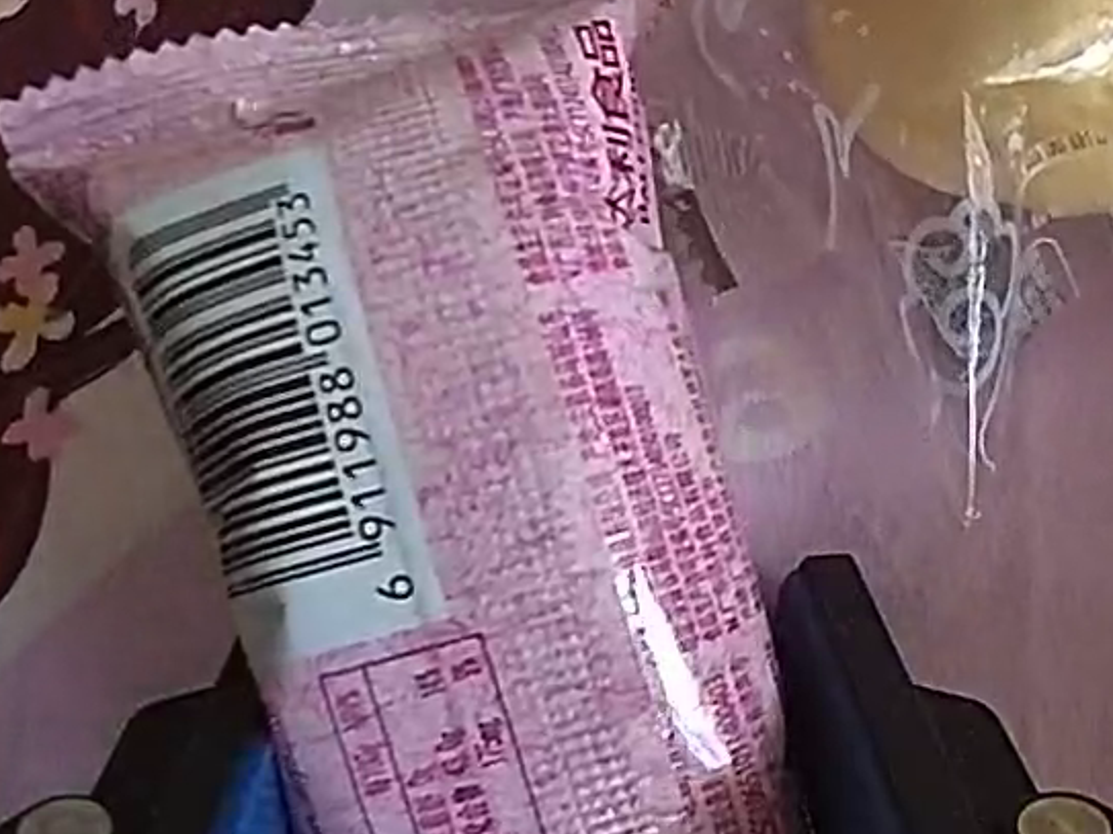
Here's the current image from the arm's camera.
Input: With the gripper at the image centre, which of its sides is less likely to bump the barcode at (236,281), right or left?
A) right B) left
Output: A
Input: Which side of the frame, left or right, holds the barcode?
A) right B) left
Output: B
